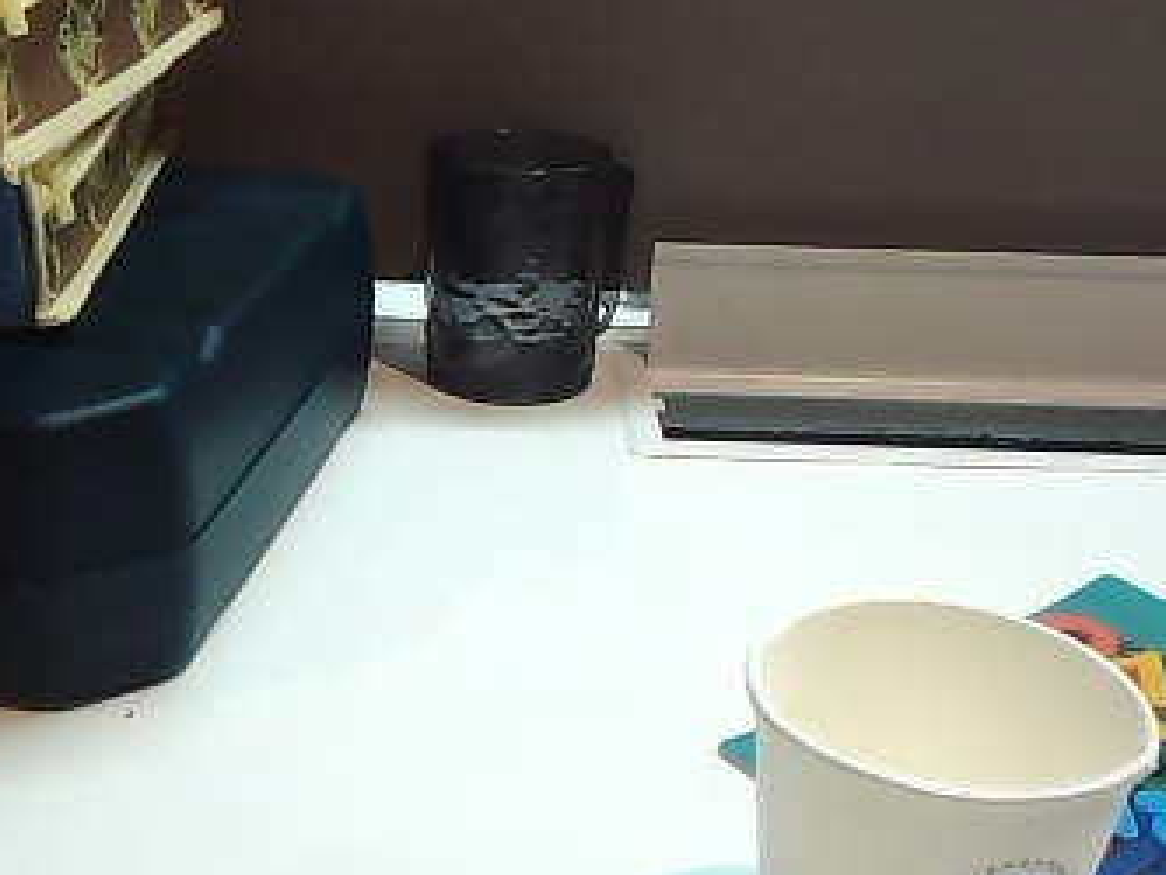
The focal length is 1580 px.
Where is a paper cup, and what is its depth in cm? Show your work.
Pixel: (943, 852)
Opposite edges: (759, 865), (1109, 849)
Size in the image = √((1109 − 759)² + (865 − 849)²) = 350 px
Real size ≈ 6.4 cm
Depth = focal length × real size / size in the image = 1580 × 6.4 / 350 = 28.9 cm
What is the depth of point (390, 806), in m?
0.407
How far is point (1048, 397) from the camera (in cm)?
69.3
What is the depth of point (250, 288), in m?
0.500
